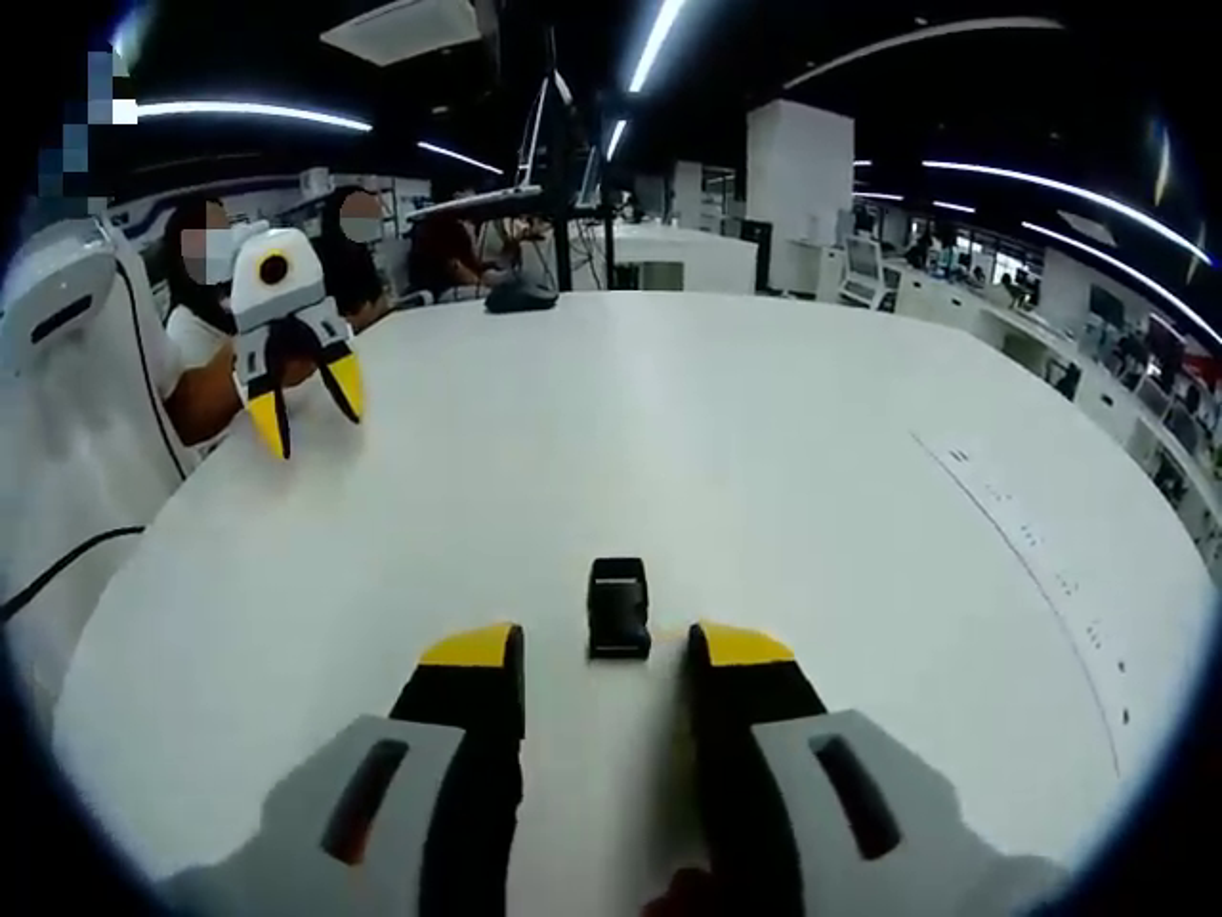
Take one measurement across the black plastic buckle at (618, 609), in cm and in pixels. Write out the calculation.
Physical size ≈ 1.9 cm
Opposite edges: (589, 610), (648, 608)
Size in the image = √((648 − 589)² + (610 − 608)²) = 59 px
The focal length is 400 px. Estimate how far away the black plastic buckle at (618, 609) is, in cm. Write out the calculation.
Distance from the camera = focal length × physical size ÷ size in the image = 400 × 1.9 ÷ 59 = 12.9 cm
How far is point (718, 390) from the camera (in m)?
0.281
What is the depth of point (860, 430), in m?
0.232
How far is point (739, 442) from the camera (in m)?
0.223
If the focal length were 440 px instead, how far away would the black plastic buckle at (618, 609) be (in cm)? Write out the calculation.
Distance from the camera = focal length × physical size ÷ size in the image = 440 × 1.9 ÷ 59 = 14.2 cm
